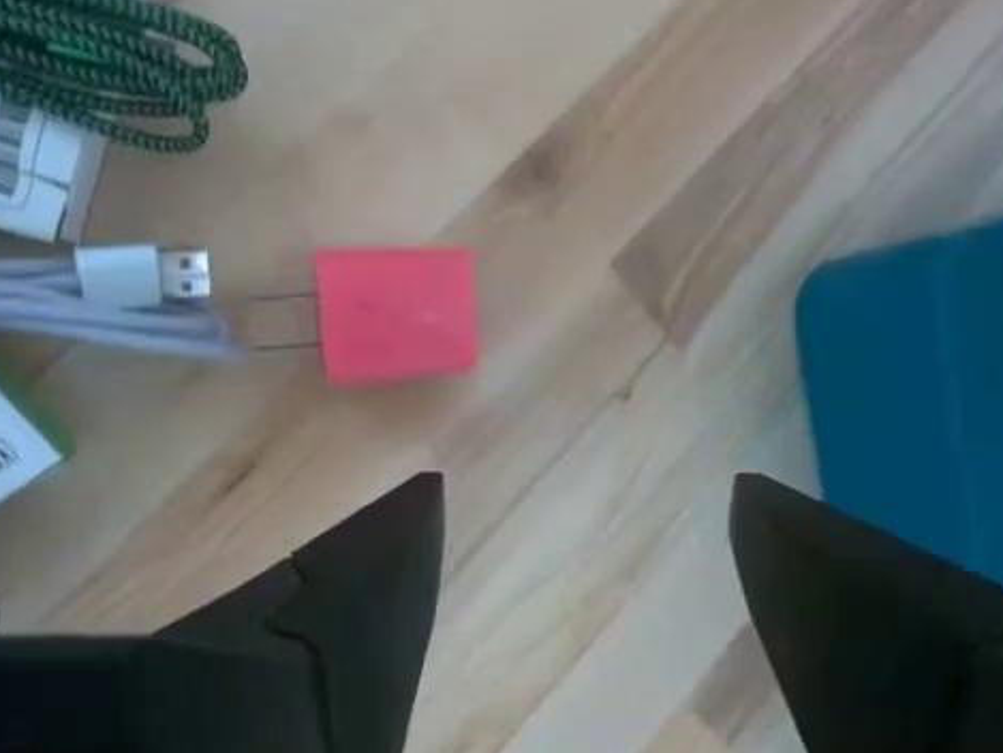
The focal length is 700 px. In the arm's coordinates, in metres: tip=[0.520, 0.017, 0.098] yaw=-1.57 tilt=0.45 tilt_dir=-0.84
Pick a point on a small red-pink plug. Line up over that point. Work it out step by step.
Small red-pink plug: at (396, 317)
Spot straight below the gripper: (441, 418)
Offset right in the picture: about -0.018 m
Offset up in the picture: about 0.030 m
Picture right, in the arm's axes = (cos(yaw), sin(yaw)) = (cos(-1.57), sin(-1.57)) = (0.001, -1.000)
Picture up, in the arm's axes = (-sin(yaw), cos(yaw)) = (1.000, 0.001)
Move = offset right * picture right + offset up * picture up = -0.018 * (0.001, -1.000) + 0.030 * (1.000, 0.001) = (0.030, 0.018) m
Goal = tip + move = (0.520, 0.017) + (0.030, 0.018) = (0.550, 0.035) m
Length of the move = sqrt(0.030^2 + 0.018^2) = 0.035 m
Lined up to begin with (within 0.02 m)? 0.035 >= 0.02, so no
